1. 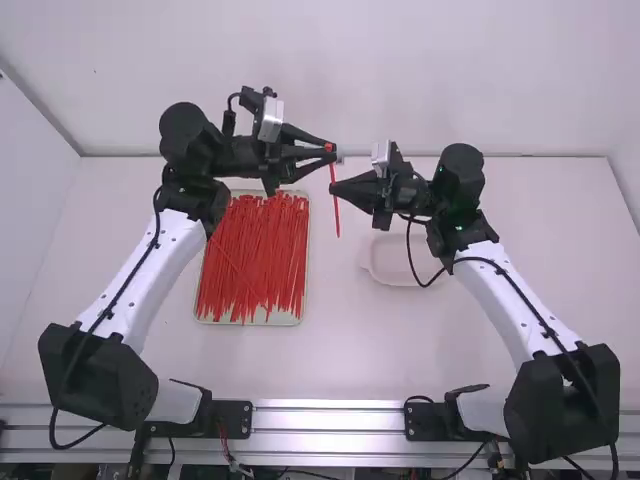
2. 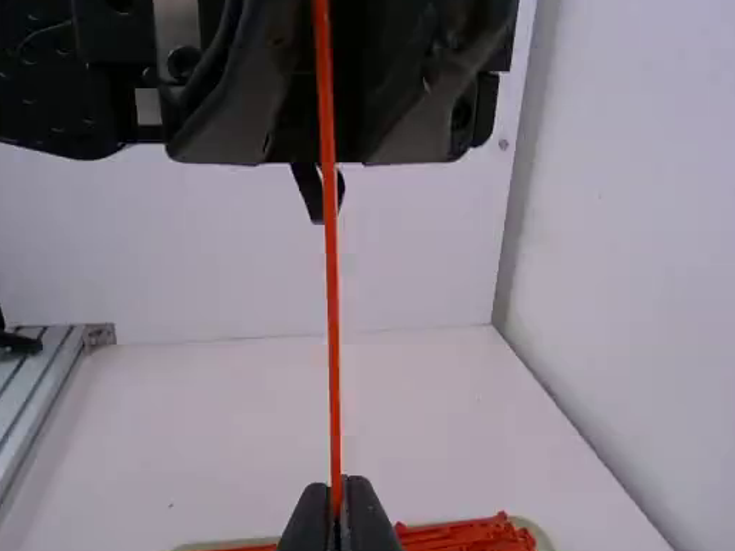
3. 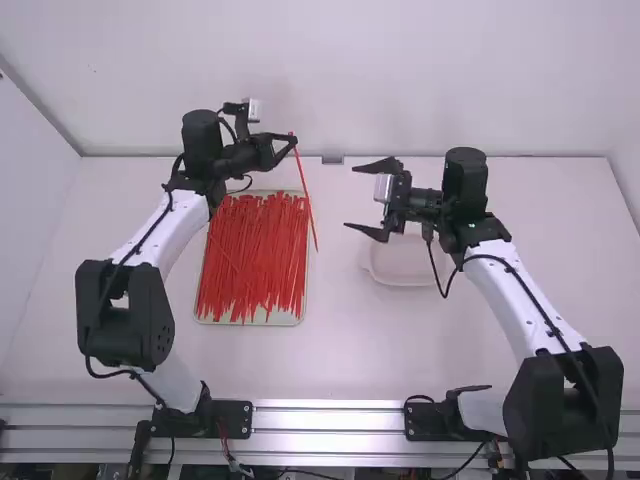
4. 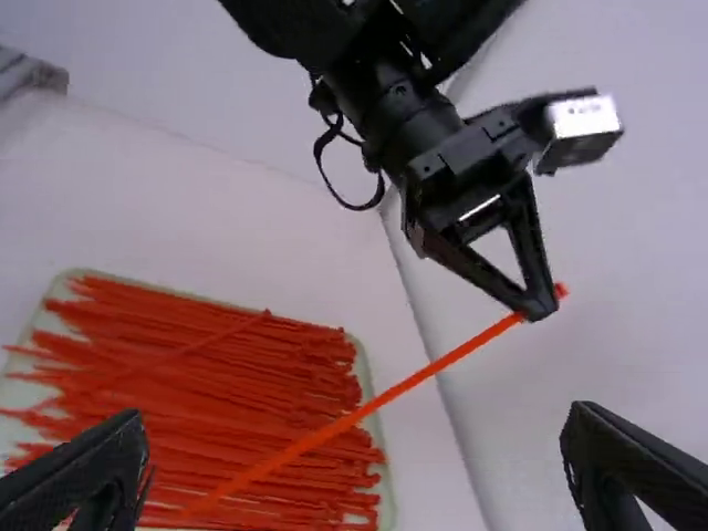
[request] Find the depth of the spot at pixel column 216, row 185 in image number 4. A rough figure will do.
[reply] It's about 739 mm away.
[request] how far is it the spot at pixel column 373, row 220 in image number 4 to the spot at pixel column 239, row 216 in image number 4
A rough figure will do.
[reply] approx 322 mm
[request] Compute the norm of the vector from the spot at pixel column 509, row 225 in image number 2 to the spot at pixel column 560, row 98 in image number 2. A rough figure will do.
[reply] My estimate is 207 mm.
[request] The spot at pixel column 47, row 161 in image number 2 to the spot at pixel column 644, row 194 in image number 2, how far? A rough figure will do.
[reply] Around 742 mm.
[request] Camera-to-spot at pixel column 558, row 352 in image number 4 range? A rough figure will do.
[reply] 510 mm, roughly.
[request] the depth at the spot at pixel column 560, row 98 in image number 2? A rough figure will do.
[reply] Around 809 mm.
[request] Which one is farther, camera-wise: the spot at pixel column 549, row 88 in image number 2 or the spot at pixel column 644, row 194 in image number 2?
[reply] It would be the spot at pixel column 549, row 88 in image number 2.
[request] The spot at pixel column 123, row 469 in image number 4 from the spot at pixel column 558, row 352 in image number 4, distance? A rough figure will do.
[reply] Approximately 515 mm.
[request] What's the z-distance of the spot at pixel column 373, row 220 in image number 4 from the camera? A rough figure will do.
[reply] Depth: 933 mm.
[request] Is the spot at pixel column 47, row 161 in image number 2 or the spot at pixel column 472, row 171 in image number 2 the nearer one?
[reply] The closer one is the spot at pixel column 47, row 161 in image number 2.
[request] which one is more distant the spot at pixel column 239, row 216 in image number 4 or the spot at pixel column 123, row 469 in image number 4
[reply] Farther: the spot at pixel column 239, row 216 in image number 4
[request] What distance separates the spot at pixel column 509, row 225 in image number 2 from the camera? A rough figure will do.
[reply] It's 924 mm away.
